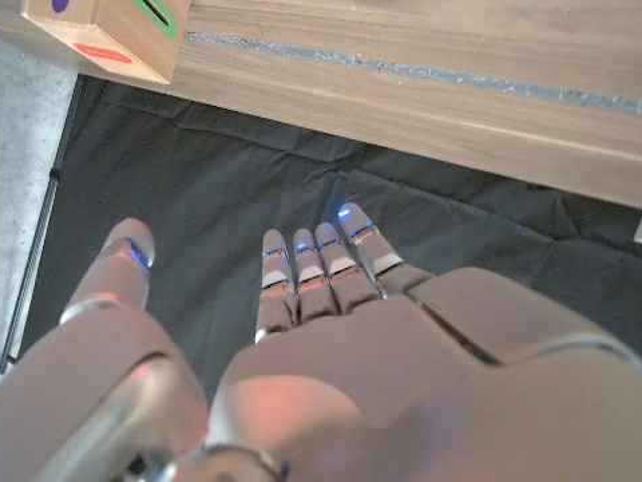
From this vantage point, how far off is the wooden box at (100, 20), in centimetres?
21.2 centimetres.
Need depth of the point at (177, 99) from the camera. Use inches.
26.5 inches.
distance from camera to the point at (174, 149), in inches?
26.7 inches.
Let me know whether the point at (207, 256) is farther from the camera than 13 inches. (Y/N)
Y.
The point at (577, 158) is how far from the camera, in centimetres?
44.0 centimetres.
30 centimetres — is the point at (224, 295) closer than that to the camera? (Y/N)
N.
